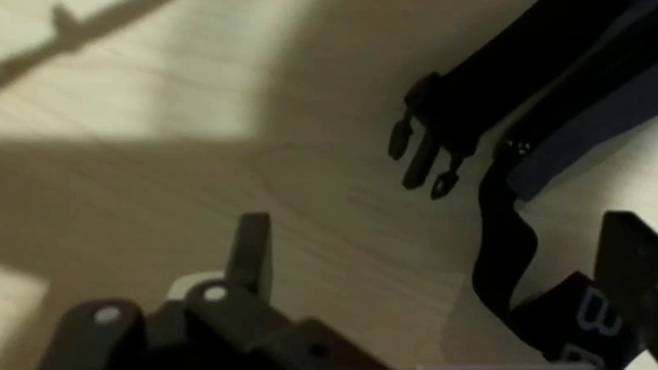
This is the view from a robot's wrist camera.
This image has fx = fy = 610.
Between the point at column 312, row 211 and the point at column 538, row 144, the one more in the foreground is the point at column 538, row 144.
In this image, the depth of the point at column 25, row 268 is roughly 0.242 meters.
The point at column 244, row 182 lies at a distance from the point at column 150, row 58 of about 0.058 meters.
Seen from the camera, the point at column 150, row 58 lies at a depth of 0.219 meters.
